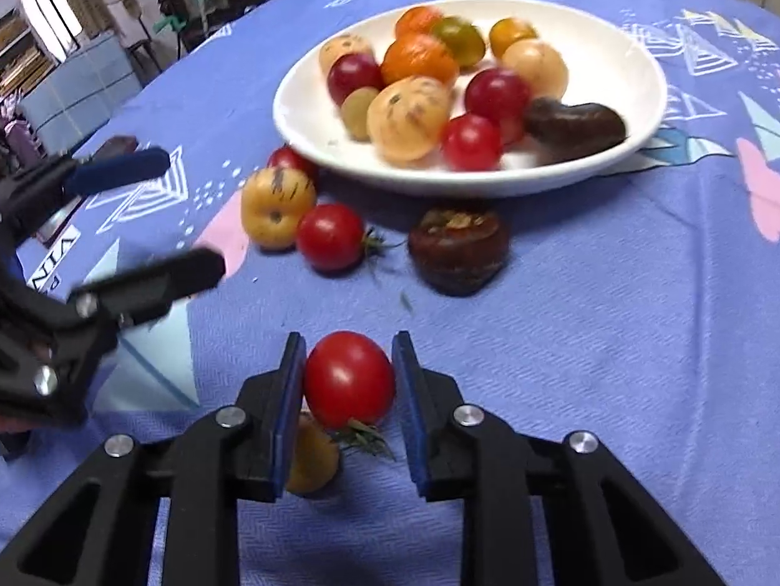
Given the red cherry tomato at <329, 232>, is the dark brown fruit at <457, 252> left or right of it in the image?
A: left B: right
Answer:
B
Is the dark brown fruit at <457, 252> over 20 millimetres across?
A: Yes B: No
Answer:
A
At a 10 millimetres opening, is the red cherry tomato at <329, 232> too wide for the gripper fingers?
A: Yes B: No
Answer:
A
